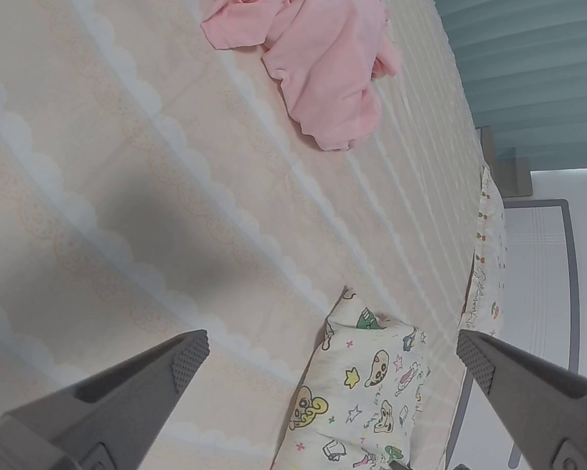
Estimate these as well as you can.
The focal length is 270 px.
front-most of pixel (252, 252), pixel (465, 315)	pixel (252, 252)
shallower of pixel (503, 387) and pixel (348, 428)	pixel (503, 387)
viewer distance to pixel (522, 42)	77.2 cm
pixel (402, 161) depth from viewpoint	40.2 cm
range pixel (402, 161) to pixel (348, 428)	38.1 cm
